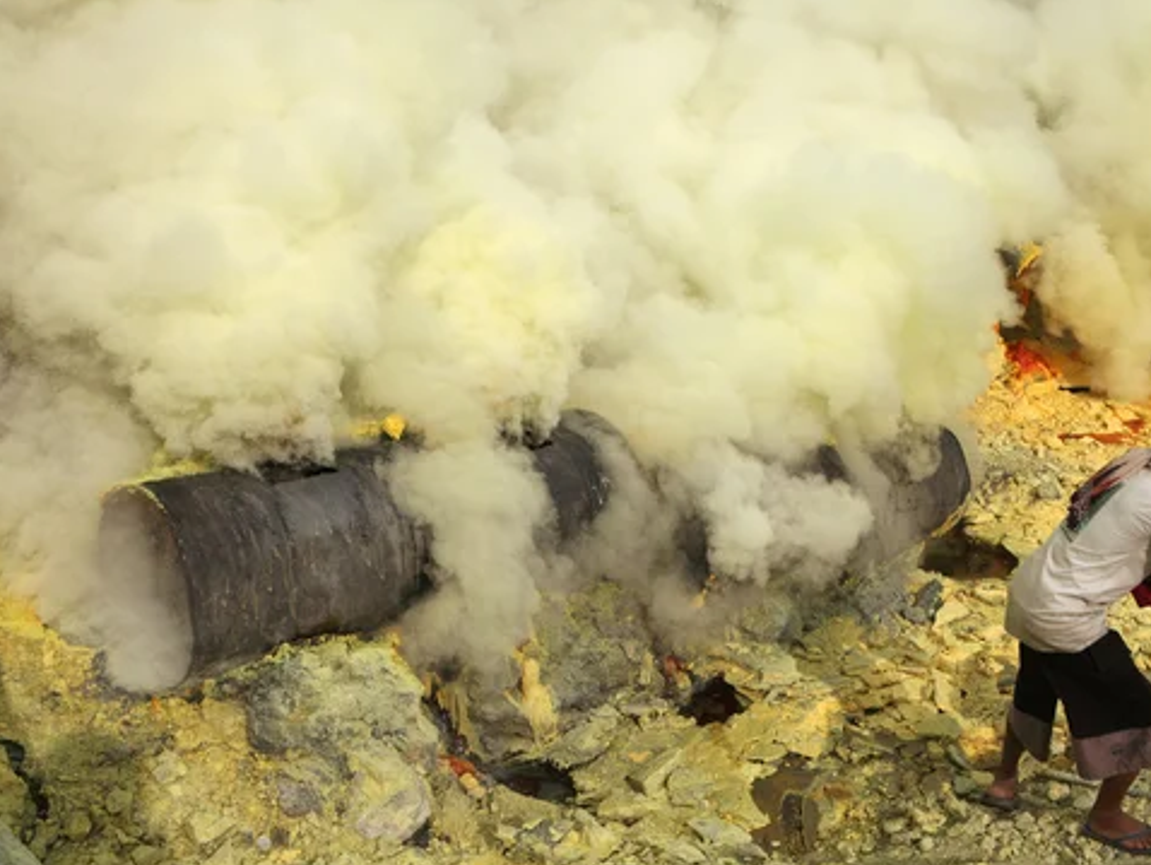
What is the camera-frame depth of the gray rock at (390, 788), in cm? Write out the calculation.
Opposite edges: (389, 746), (389, 843)
Physical size across the view ≈ 31.6 cm
Size in the image = 843 - 746 = 97 px
Focal length ≈ 1260 px
Distance = focal length × physical size / size in the image = 1260 × 31.6 / 97 = 410.5 cm
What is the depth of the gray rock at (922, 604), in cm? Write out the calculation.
Opposite edges: (941, 580), (912, 622)
Physical size across the view ≈ 25.7 cm
Size in the image = √((941 - 912)² + (622 - 580)²) = 51 px
Distance = focal length × physical size / size in the image = 1260 × 25.7 / 51 = 634.9 cm
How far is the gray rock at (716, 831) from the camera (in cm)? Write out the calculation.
Opposite edges: (690, 820), (749, 846)
Physical size across the view ≈ 22.5 cm
Size in the image = √((749 - 690)² + (846 - 820)²) = 64 px
Distance = focal length × physical size / size in the image = 1260 × 22.5 / 64 = 443.0 cm
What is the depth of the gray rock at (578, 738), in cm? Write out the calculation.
Opposite edges: (554, 766), (620, 713)
Physical size across the view ≈ 32.7 cm
Size in the image = √((620 - 554)² + (766 - 713)²) = 85 px
Distance = focal length × physical size / size in the image = 1260 × 32.7 / 85 = 484.7 cm
